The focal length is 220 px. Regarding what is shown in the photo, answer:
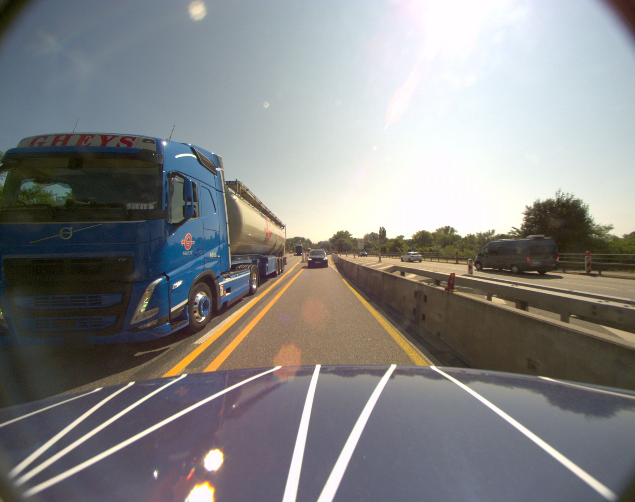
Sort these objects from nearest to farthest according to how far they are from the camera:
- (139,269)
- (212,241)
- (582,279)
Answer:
(139,269) < (212,241) < (582,279)

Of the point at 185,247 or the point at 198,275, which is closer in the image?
the point at 185,247

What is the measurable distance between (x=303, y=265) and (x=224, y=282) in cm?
1960

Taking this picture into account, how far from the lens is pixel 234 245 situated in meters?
6.90

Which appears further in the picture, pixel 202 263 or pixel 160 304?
pixel 202 263

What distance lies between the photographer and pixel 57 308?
3.18m

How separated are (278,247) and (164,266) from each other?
11291 mm

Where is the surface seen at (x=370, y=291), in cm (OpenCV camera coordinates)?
(181, 131, 776)

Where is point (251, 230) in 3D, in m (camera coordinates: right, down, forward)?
(-2.40, -0.82, 8.00)

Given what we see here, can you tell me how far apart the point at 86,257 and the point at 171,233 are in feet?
3.55

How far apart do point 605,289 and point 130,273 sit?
56.5 ft

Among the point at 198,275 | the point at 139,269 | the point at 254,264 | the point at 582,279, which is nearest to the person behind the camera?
the point at 139,269

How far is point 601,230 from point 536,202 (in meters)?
5.16

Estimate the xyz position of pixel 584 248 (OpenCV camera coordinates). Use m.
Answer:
(22.65, -0.38, 19.02)

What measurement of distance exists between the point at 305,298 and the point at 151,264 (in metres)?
5.26

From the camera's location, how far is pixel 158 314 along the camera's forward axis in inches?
130

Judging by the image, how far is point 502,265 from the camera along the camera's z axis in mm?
16597

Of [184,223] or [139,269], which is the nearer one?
[139,269]

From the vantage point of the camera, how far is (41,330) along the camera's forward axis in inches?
126

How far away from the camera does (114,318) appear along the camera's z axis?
3.12m

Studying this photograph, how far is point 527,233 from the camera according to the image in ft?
76.4

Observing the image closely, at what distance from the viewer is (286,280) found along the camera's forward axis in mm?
12864

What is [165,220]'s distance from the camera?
348 cm
